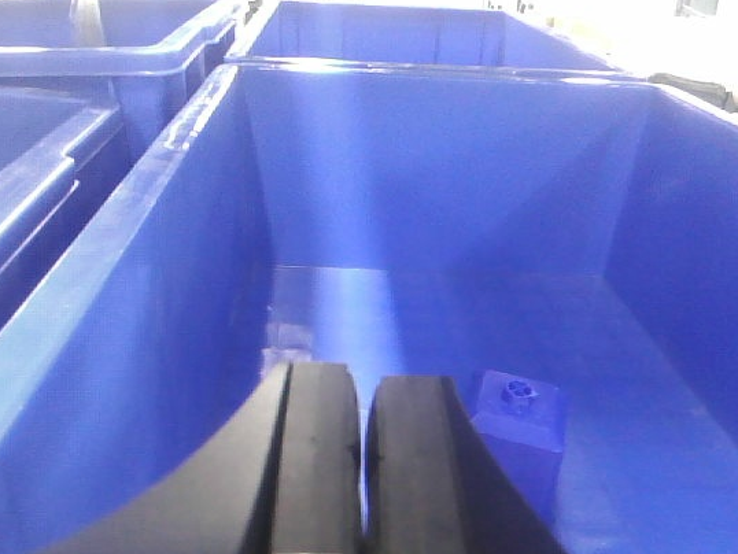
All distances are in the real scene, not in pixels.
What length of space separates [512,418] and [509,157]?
0.289 m

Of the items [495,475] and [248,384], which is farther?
[248,384]

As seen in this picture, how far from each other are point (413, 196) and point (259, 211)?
0.410 feet

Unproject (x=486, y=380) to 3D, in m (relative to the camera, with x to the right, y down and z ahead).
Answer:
(0.055, 0.049, 0.321)

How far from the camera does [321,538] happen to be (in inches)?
3.08

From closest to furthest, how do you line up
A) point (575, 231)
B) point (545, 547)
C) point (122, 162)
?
1. point (545, 547)
2. point (122, 162)
3. point (575, 231)

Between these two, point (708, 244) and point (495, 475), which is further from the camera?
point (708, 244)

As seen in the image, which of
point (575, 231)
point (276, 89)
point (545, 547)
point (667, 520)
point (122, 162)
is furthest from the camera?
point (575, 231)

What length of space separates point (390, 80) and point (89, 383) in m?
0.379

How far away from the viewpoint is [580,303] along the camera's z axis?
1.775ft

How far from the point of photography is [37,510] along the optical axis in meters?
0.160

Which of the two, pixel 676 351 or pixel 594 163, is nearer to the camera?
pixel 676 351

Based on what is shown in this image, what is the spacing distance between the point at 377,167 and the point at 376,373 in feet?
0.578

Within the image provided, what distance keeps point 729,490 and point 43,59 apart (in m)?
0.459

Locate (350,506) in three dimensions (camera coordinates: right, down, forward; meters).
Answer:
(-0.002, 0.028, 0.084)

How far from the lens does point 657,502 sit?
36.2 centimetres

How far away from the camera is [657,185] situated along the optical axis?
506 millimetres

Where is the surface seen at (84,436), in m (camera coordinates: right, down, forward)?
(-0.080, 0.045, 0.191)

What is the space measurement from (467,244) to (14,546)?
1.500 ft

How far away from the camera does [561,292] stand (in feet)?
1.817

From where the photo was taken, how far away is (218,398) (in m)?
0.409

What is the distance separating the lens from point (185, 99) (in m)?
0.440

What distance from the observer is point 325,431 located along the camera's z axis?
0.322ft
